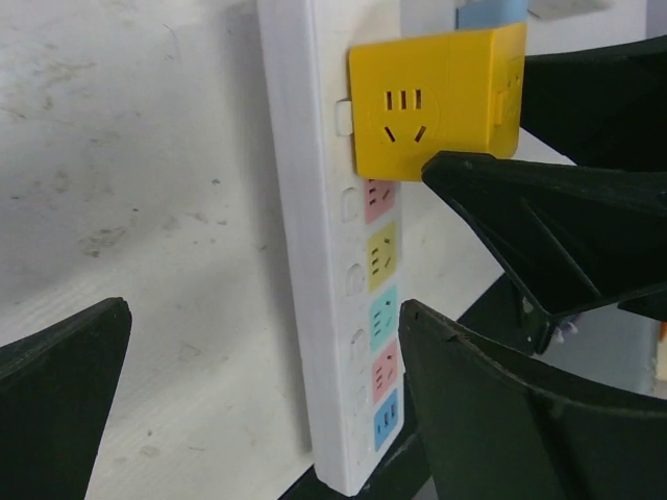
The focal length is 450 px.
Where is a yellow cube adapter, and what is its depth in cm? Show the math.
Position in the image: (438, 82)
Edges: (353, 117), (521, 94)
Size in pixels = sqrt((521 - 353)**2 + (117 - 94)**2) = 170 px
Actual size ~ 7.1 cm
Depth = focal length * actual size / size in pixels = 450 * 7.1 / 170 = 18.8 cm
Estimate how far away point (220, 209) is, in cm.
24.6
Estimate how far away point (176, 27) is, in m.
0.212
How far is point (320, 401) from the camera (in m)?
0.266
